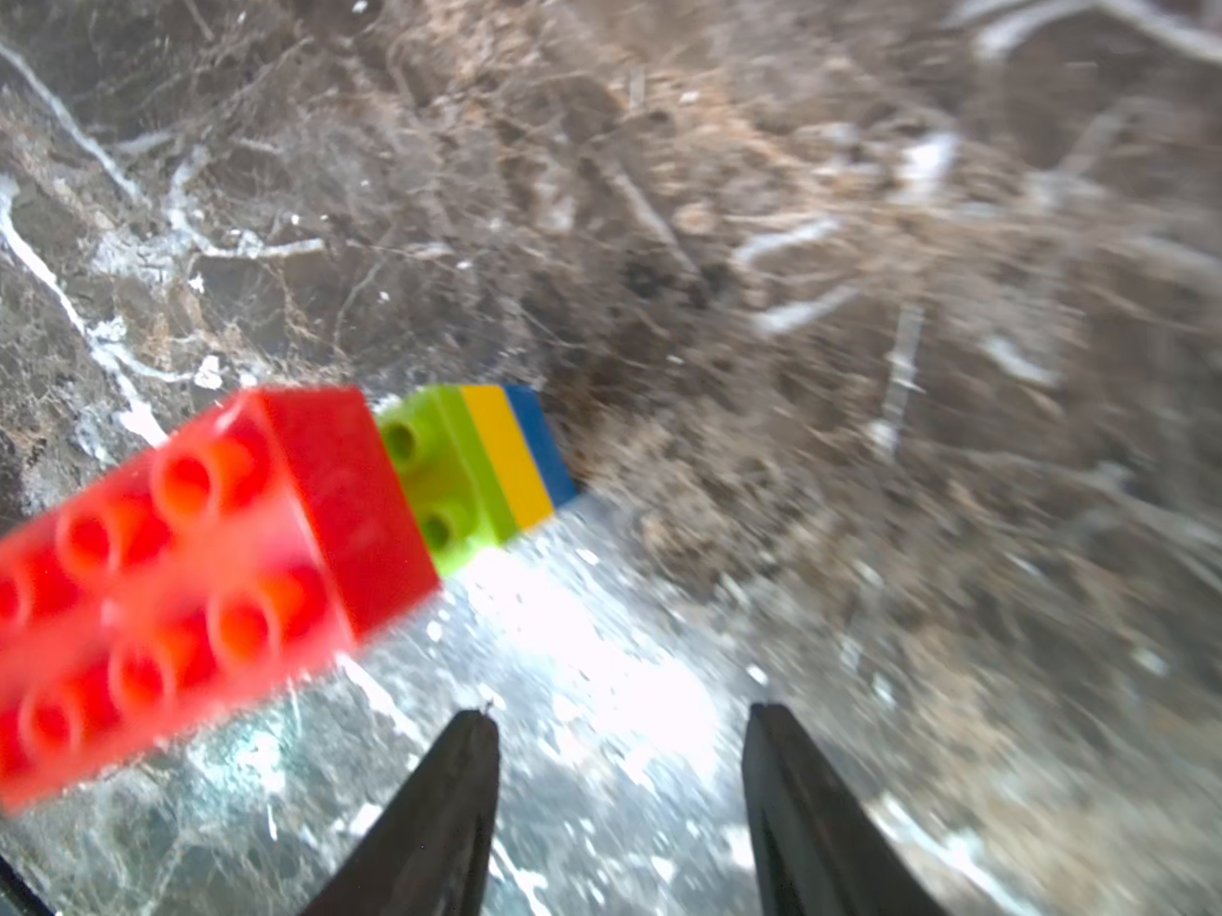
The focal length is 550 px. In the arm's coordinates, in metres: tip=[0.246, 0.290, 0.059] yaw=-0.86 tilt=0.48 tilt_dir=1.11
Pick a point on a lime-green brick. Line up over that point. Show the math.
Lime-green brick: at (440, 461)
Going straight down, the gripper lands at: (662, 626)
Gap right in the picture ≈ -0.035 m
Gap up in the picture ≈ 0.043 m
Picture right, in the arm's axes = (cos(yaw), sin(yaw)) = (cos(-0.86), sin(-0.86)) = (0.652, -0.758)
Picture up, in the arm's axes = (-sin(yaw), cos(yaw)) = (0.758, 0.652)
Move = gap right × picture right + gap up × picture up = -0.035 × (0.652, -0.758) + 0.043 × (0.758, 0.652) = (0.010, 0.055) m
Goal = tip + move = (0.246, 0.290) + (0.010, 0.055) = (0.256, 0.345) m
Length of the move = √(0.010² + 0.055²) = 0.056 m
Lined up already (within 0.02 m)? 0.056 ≥ 0.02, so no
